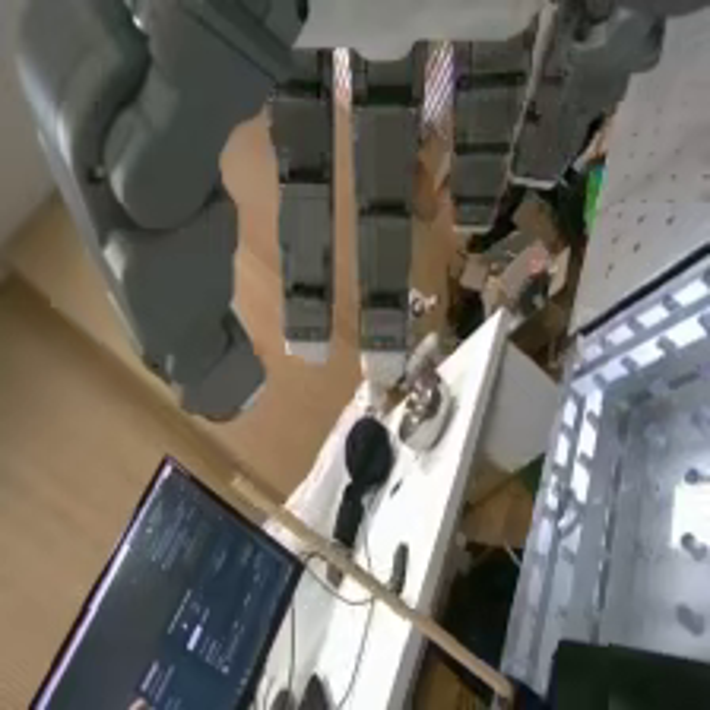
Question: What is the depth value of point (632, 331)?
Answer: 1.0 feet

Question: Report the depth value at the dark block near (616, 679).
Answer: 0.6 feet

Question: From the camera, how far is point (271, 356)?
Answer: 8.9 feet

